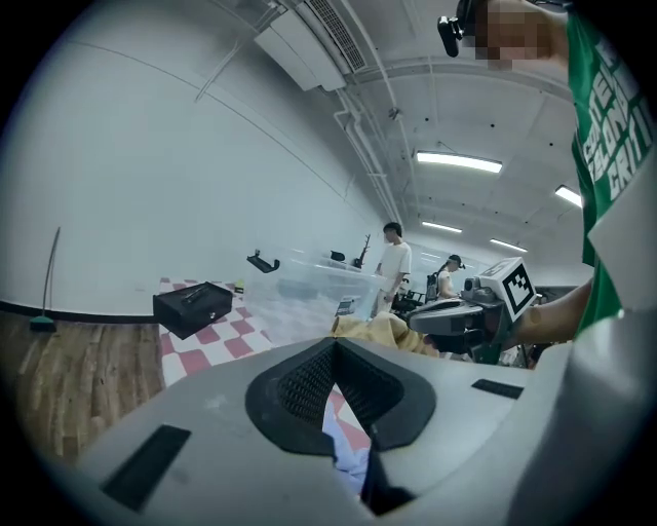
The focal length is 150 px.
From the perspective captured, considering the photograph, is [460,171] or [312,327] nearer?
[312,327]

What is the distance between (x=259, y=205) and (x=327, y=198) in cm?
123.0

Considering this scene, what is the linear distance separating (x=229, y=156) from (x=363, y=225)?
3.206 m

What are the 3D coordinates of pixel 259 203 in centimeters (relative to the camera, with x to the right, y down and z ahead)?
(-77.6, -63.2, 155.5)

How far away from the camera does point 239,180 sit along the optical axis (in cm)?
130.1

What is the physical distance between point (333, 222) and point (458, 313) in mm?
2693

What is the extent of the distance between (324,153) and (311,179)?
0.508 m

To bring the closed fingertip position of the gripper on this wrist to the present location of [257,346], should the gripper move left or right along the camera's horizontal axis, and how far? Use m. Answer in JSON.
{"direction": "left", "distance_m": 0.227}

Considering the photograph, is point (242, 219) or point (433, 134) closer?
point (242, 219)

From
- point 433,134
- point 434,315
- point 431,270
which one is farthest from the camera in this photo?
point 431,270

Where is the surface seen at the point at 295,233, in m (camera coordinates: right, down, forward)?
(-0.488, -0.389, 2.105)

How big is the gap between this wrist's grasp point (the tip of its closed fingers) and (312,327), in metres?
0.421

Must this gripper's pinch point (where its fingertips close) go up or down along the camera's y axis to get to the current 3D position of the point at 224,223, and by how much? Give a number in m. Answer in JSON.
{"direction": "up", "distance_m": 0.425}

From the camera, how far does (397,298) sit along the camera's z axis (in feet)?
11.061

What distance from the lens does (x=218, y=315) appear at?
17.53 inches

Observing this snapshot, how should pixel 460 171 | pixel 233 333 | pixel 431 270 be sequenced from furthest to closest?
pixel 431 270 → pixel 460 171 → pixel 233 333

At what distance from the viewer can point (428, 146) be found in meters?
2.136

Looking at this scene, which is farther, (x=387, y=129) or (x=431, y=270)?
(x=431, y=270)

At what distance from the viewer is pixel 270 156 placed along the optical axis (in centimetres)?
146.4

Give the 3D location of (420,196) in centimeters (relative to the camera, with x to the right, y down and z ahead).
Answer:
(283.8, -205.4, 430.4)

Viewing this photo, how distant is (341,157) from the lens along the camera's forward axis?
2.410 metres

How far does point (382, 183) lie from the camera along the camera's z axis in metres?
2.854

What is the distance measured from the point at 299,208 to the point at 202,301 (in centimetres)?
184.9

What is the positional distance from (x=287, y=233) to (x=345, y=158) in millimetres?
1781

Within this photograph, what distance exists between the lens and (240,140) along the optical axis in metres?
1.149

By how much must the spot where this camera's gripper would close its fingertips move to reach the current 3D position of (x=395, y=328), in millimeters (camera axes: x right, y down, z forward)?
(196, 154, 332)

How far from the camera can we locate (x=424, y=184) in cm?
362.1
